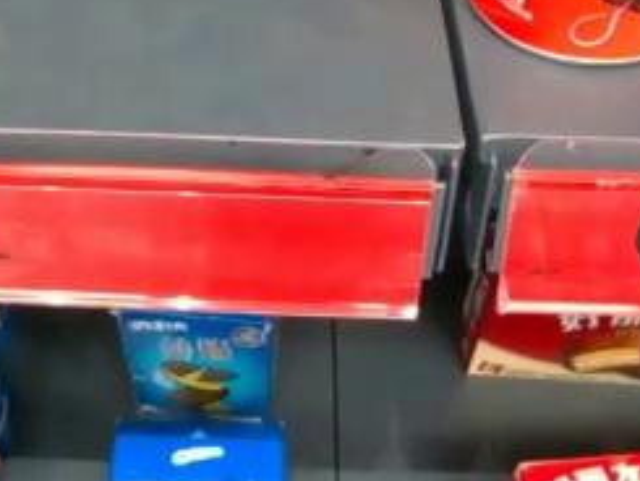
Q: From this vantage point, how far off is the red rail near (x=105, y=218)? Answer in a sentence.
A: The red rail near (x=105, y=218) sits 21.9 centimeters from the camera.
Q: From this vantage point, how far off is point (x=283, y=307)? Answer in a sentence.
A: Point (x=283, y=307) sits 23.4 centimeters from the camera.
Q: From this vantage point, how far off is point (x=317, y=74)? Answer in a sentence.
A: Point (x=317, y=74) sits 23.8 centimeters from the camera.
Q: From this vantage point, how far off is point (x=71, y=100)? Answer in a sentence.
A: Point (x=71, y=100) sits 22.7 centimeters from the camera.
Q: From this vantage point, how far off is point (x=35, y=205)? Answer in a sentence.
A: Point (x=35, y=205) sits 21.7 centimeters from the camera.
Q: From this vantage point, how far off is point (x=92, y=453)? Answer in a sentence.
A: Point (x=92, y=453) sits 58.3 centimeters from the camera.
